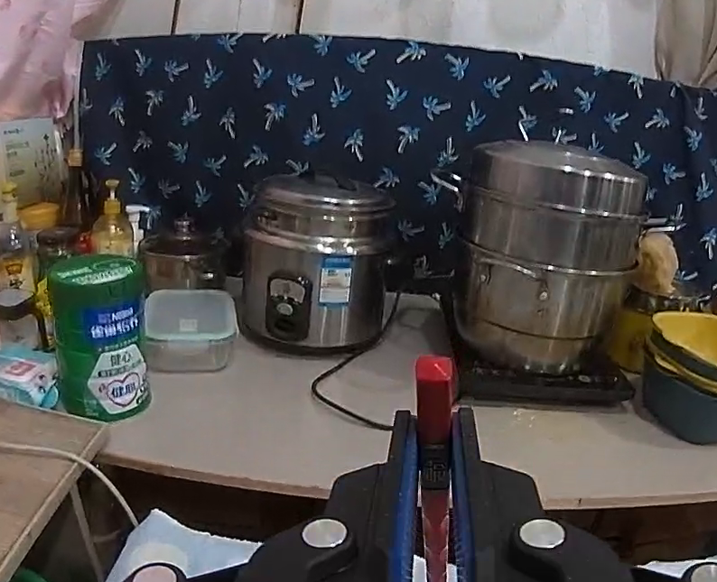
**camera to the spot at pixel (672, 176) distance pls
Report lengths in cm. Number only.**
98.3

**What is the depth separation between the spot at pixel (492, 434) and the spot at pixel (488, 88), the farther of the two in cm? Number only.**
28.4

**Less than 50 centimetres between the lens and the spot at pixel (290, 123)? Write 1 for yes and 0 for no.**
0

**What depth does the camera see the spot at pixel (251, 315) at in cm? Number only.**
87.4

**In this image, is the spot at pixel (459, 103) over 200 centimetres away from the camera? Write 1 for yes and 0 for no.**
0

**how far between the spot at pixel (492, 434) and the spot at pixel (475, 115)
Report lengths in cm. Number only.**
61.0

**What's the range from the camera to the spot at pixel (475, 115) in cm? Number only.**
101.0

